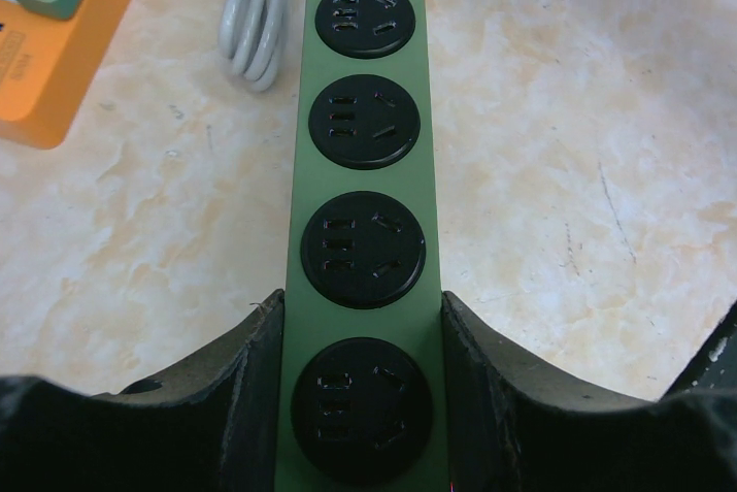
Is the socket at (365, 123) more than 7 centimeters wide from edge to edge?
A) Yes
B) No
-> B) No
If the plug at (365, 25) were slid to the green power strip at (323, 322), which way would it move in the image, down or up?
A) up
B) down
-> B) down
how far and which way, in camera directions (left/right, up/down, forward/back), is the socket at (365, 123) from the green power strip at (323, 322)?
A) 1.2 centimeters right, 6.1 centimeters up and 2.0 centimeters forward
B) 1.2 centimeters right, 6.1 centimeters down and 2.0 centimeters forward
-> A) 1.2 centimeters right, 6.1 centimeters up and 2.0 centimeters forward
